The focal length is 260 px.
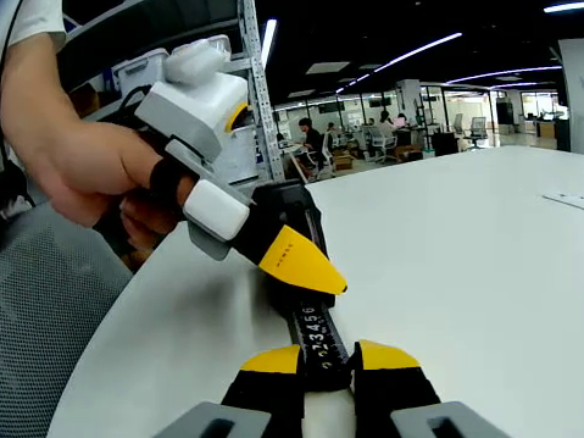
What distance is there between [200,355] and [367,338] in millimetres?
110

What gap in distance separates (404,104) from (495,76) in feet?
8.22

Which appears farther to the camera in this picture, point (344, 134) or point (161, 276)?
point (344, 134)

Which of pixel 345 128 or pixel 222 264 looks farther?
pixel 345 128

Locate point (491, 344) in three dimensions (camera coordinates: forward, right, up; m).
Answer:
(0.093, 0.102, -0.068)

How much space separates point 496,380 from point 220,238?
0.16m

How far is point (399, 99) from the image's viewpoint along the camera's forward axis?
4721mm

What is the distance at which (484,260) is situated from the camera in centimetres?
16.2

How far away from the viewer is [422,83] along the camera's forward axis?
4539mm

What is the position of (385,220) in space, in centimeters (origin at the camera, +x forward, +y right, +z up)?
(29.6, 11.2, -0.1)

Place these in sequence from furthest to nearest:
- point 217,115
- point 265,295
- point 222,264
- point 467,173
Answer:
point 467,173 → point 222,264 → point 265,295 → point 217,115

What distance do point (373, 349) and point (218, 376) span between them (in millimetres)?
96

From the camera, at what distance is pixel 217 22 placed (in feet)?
4.13

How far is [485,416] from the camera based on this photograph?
0.06 m

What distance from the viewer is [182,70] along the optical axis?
139 millimetres

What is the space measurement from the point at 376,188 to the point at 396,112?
5.35 meters

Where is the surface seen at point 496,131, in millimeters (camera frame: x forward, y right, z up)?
(4098, 4399, 1994)

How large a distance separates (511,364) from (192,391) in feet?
0.57

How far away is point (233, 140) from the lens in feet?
3.85

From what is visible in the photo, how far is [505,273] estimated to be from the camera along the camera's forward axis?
0.14 meters

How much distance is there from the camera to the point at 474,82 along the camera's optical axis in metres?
4.16

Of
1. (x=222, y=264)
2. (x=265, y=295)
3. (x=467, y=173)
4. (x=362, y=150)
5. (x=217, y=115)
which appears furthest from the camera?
(x=362, y=150)

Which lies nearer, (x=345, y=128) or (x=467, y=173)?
(x=467, y=173)
